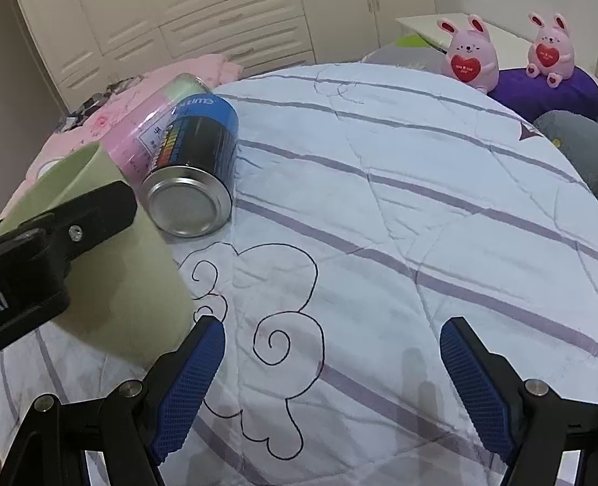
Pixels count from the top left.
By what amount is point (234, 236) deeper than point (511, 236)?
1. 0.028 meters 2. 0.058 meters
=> 2.
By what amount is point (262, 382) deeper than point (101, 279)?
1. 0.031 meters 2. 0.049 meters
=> 1.
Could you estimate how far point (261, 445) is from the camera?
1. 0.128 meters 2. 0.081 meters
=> 1.
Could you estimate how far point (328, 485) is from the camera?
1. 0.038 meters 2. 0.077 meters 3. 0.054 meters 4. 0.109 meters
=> 4.
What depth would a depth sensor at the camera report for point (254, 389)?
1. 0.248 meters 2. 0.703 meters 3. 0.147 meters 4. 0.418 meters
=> 3.
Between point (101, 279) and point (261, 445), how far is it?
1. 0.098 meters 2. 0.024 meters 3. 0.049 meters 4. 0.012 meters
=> 1.
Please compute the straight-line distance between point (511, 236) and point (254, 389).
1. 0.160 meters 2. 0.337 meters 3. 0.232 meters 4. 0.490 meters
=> 1.
